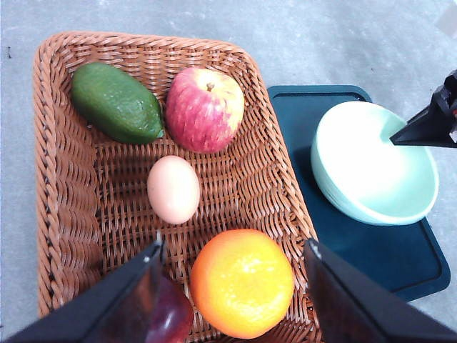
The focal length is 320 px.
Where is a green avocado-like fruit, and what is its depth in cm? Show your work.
Location: (115, 101)
Opposite edges: (100, 129), (135, 79)
Span in the image = √((135 − 100)² + (129 − 79)²) = 61 px
Real span ≈ 5.2 cm
Distance from the camera = focal length × real span ÷ span in the image = 320 × 5.2 ÷ 61 = 27.3 cm
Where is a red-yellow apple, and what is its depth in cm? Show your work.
Location: (205, 99)
Opposite edges: (196, 152), (212, 71)
Span in the image = √((212 − 196)² + (152 − 71)²) = 83 px
Real span ≈ 7.4 cm
Distance from the camera = focal length × real span ÷ span in the image = 320 × 7.4 ÷ 83 = 28.5 cm
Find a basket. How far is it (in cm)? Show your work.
Location: (97, 219)
Opposite edges: (37, 190), (297, 184)
Span in the image = √((297 − 37)² + (190 − 184)²) = 260 px
Real span ≈ 19.7 cm
Distance from the camera = focal length × real span ÷ span in the image = 320 × 19.7 ÷ 260 = 24.2 cm
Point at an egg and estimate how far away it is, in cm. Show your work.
Location: (173, 185)
Opposite edges: (173, 156), (173, 224)
Span in the image = 224 − 156 = 68 px
Real span ≈ 5.7 cm
Distance from the camera = focal length × real span ÷ span in the image = 320 × 5.7 ÷ 68 = 26.8 cm
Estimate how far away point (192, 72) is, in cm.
28.7
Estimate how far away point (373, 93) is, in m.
0.472
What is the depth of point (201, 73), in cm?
28.9
